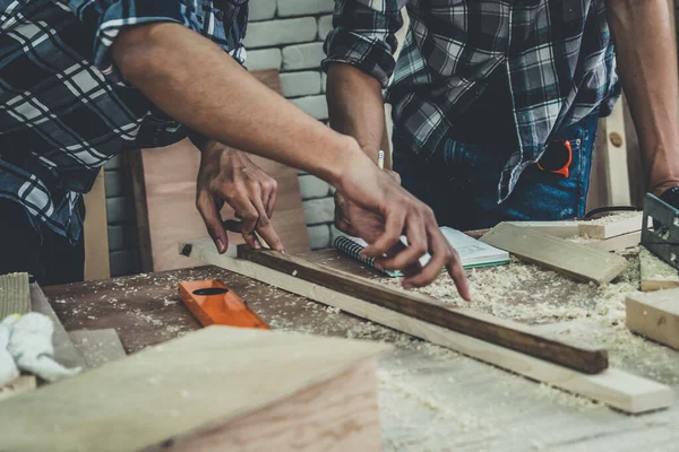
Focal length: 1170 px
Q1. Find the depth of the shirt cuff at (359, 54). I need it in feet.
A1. About 6.1 ft.

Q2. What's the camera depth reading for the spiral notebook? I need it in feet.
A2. The spiral notebook sits about 5.8 ft away.

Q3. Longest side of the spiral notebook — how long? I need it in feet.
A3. About 0.8 ft.

